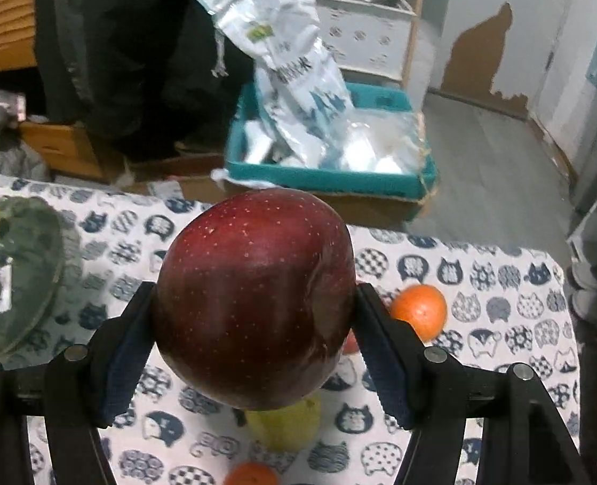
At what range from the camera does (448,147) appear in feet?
3.925

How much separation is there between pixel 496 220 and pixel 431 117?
23.28 inches

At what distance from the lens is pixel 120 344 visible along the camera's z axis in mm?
78

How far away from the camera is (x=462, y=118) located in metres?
1.345

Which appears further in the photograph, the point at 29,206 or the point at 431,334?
the point at 29,206

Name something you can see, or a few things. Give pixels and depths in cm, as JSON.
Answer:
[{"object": "dark red apple", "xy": [254, 297], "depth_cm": 8.7}]

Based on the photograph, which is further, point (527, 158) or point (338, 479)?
point (527, 158)

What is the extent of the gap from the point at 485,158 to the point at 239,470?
136.6cm

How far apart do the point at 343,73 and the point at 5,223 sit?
73.3 cm

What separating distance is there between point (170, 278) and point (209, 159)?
2.483ft

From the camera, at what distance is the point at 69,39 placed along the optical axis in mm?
422

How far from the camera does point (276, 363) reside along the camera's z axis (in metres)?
0.091

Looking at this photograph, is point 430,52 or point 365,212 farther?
point 430,52

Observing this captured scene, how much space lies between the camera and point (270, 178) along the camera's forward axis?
1.668 feet

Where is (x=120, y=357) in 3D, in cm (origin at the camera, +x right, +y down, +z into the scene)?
(-4.6, 3.2, 7.6)

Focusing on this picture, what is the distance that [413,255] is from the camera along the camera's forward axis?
381 mm

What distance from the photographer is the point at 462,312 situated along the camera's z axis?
35.9 cm

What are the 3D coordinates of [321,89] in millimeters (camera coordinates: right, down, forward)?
(48, -279, 562)
